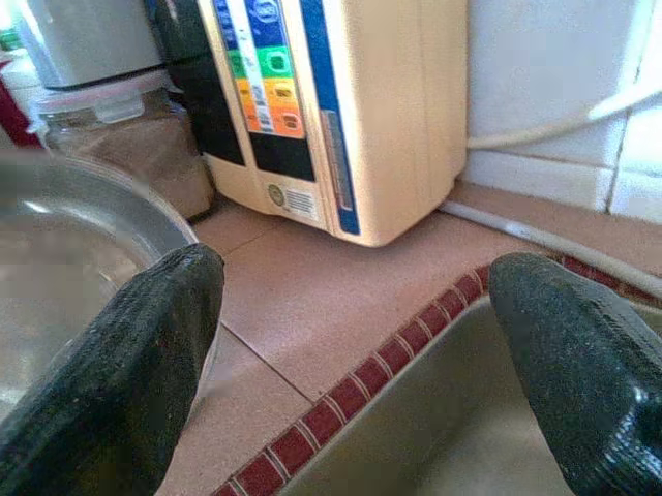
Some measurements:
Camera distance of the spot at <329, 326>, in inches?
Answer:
Its depth is about 10.5 inches.
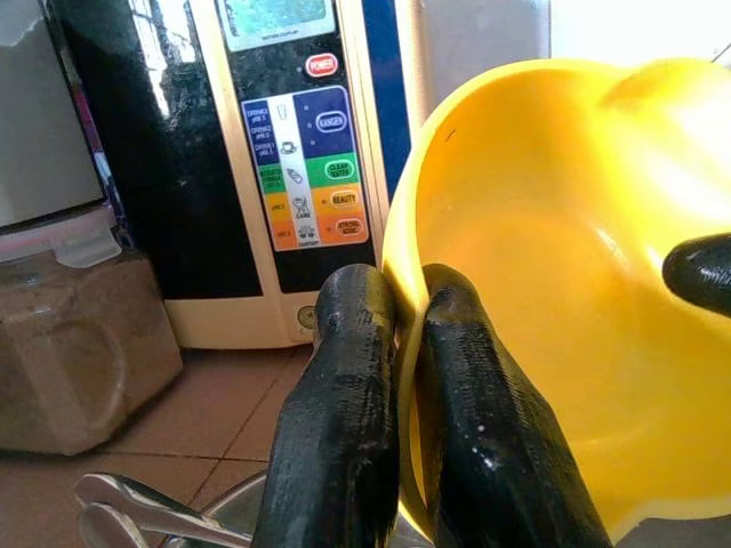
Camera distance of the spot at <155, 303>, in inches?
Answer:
Its depth is about 12.8 inches.
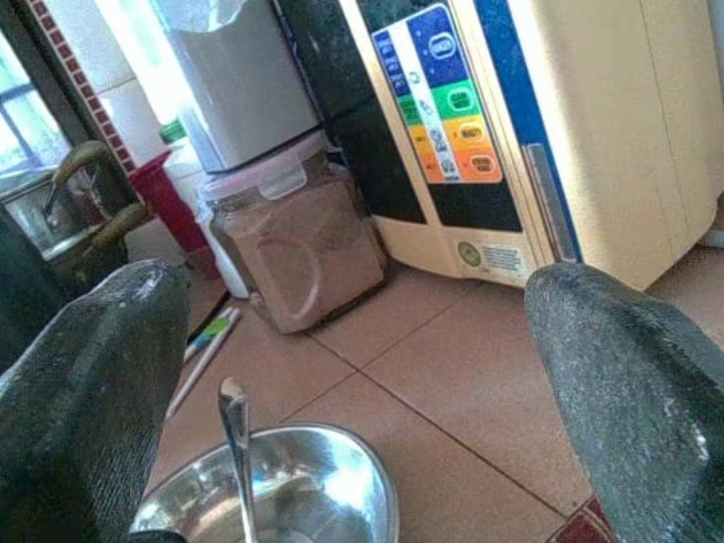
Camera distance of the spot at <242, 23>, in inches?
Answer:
Its depth is about 15.8 inches.
